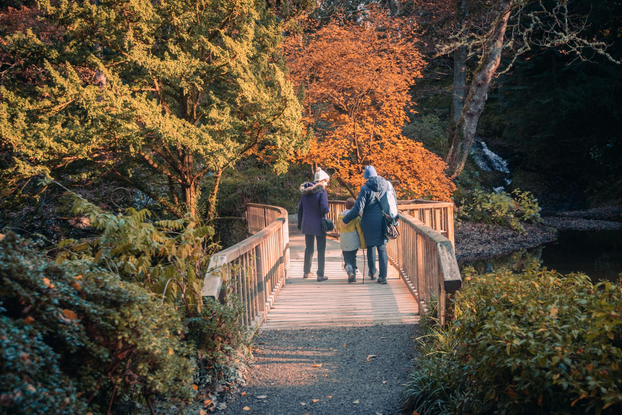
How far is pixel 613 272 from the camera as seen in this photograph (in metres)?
13.3

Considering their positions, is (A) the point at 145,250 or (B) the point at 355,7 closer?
(A) the point at 145,250

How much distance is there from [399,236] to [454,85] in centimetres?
1593

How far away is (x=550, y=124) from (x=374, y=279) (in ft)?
70.2

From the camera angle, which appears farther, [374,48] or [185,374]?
[374,48]

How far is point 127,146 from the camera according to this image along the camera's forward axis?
11.0 meters

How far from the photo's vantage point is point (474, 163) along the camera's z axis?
25442 mm

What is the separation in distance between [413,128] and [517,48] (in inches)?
297

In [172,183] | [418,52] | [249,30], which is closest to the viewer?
[249,30]

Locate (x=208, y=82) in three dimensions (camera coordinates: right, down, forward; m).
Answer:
(-2.49, -3.03, 11.23)

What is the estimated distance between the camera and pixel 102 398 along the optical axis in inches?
103

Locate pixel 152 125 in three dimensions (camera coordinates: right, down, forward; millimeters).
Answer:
(-3299, -1703, 9639)

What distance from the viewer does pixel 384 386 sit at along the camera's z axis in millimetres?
3917

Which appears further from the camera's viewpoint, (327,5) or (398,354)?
(327,5)

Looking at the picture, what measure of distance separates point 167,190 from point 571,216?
749 inches

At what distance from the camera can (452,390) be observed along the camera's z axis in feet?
11.1

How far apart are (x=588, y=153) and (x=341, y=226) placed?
22.5 meters

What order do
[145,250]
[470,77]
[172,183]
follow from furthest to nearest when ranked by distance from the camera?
[470,77] → [172,183] → [145,250]

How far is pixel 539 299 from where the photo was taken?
9.87 feet

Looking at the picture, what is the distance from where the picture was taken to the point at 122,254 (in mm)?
3653

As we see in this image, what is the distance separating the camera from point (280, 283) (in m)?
7.72

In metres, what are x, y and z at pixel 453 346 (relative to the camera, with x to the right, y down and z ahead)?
(1.21, 1.18, 3.92)

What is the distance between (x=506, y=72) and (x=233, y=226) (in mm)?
16589
